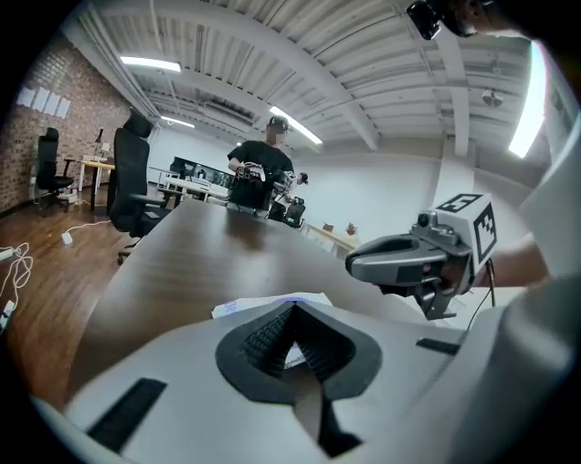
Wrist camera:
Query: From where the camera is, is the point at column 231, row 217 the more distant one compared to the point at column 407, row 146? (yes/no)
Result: No
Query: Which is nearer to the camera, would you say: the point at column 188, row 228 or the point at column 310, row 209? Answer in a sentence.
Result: Of the point at column 310, row 209 and the point at column 188, row 228, the one nearer the lens is the point at column 188, row 228.
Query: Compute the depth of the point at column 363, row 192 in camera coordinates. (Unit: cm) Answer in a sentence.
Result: The picture puts the point at column 363, row 192 at a depth of 257.4 centimeters.
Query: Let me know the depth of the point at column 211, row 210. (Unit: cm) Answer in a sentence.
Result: From where the picture was taken, the point at column 211, row 210 is about 68.2 centimeters away.
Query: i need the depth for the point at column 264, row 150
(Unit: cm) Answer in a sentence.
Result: From the viewpoint of this photo, the point at column 264, row 150 is 98.7 centimeters away.
